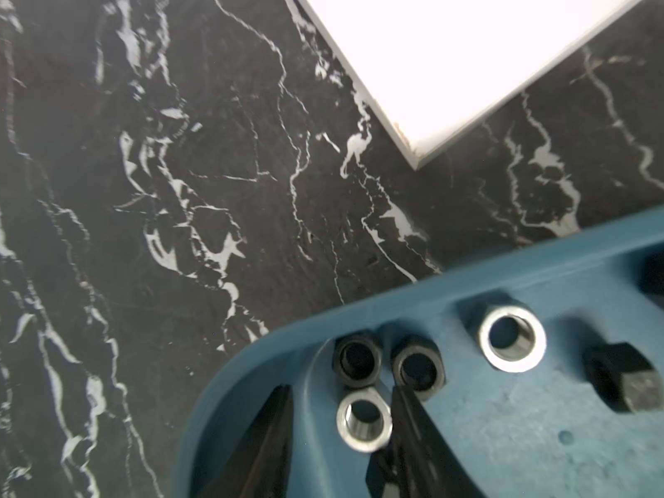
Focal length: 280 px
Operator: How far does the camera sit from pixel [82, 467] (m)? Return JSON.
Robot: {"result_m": 0.171}
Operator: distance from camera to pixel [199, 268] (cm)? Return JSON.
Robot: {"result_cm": 15.2}
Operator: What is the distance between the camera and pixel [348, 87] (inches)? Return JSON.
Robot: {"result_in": 5.2}
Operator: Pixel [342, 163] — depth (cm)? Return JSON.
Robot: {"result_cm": 13.3}
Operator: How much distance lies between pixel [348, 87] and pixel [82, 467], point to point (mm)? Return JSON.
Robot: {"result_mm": 246}
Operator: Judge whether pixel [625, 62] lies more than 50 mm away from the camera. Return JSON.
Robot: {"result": true}
